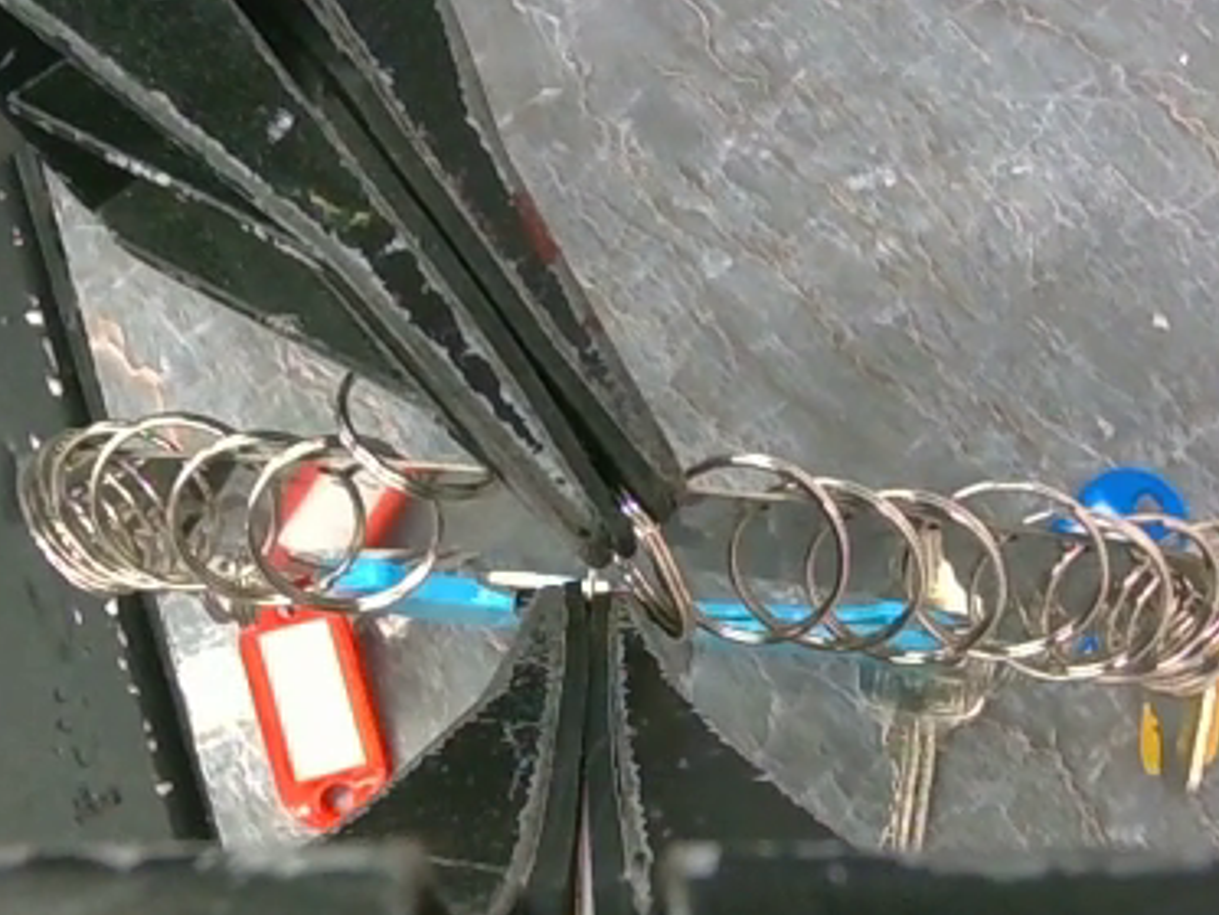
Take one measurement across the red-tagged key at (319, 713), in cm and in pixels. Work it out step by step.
True size ≈ 2.2 cm
Edge pixels: (263, 729), (371, 700)
Apparent size = sqrt((371 - 263)^2 + (729 - 700)^2) = 112 px
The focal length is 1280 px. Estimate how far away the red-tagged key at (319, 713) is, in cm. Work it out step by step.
Depth = focal length * true size / apparent size = 1280 * 2.2 / 112 = 25.1 cm
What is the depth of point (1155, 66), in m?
0.279
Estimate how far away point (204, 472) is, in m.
0.160
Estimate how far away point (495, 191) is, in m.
0.114
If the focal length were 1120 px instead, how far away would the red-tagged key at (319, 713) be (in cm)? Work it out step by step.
Depth = focal length * true size / apparent size = 1120 * 2.2 / 112 = 22.0 cm
